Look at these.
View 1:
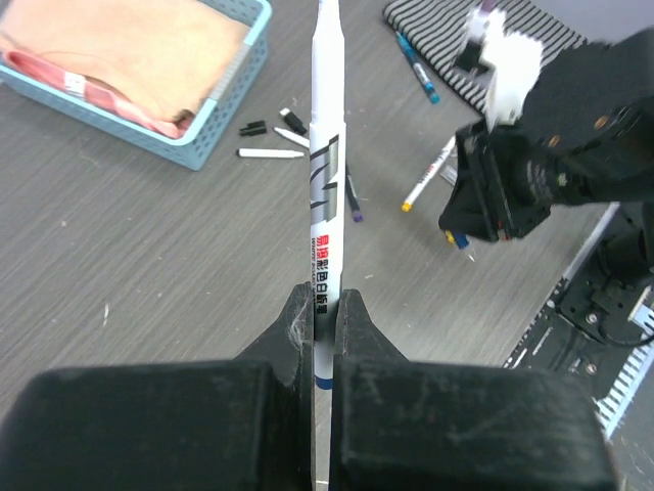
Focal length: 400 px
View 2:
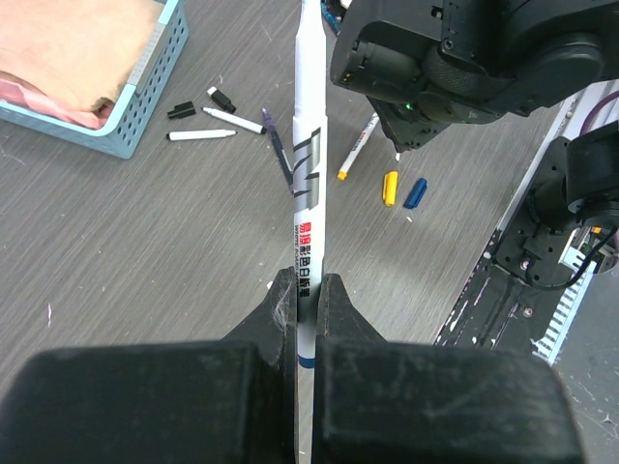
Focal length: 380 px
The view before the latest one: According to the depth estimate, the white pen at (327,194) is 4 in from the camera.
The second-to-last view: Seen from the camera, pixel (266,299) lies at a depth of 18 in.
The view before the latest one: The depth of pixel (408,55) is 21 in.
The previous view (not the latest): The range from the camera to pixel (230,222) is 19 in.
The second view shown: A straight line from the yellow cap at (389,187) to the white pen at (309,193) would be 14 in long.
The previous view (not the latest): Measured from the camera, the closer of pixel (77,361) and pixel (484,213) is pixel (484,213).
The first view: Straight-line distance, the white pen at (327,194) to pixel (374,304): 14 in.
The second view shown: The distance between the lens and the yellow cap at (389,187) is 18 in.
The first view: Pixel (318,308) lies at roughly 5 in from the camera.
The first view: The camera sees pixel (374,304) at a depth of 18 in.
